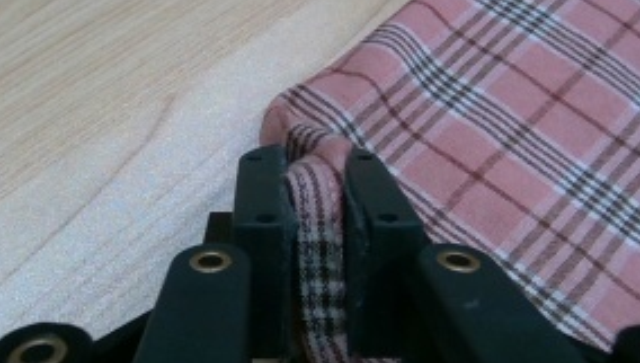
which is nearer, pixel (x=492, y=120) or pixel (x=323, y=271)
pixel (x=323, y=271)
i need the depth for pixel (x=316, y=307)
about 87 millimetres
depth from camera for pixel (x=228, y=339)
about 58 millimetres
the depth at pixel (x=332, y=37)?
about 145 millimetres
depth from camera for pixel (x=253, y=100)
about 130 millimetres
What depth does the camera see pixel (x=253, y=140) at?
about 117 millimetres
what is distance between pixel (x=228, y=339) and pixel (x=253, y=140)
about 66 millimetres
